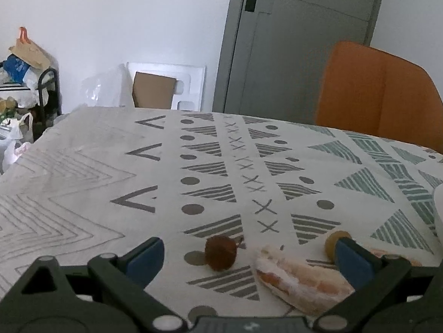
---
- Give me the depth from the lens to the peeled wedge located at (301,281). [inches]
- 6.9 in
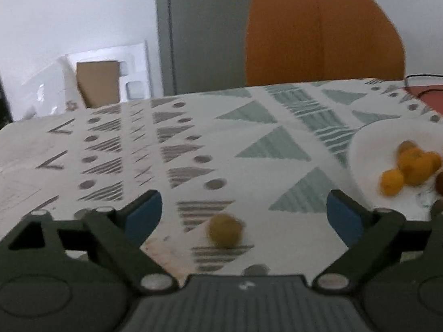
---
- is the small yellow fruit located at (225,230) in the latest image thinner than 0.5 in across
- no
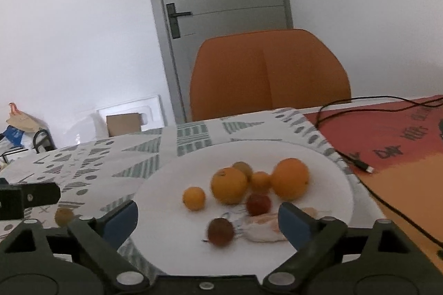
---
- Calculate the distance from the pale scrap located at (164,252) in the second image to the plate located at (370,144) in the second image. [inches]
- 8.6 in
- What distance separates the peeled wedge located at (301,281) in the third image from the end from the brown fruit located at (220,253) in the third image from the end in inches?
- 2.3 in
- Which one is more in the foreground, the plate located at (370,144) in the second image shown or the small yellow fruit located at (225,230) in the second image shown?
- the small yellow fruit
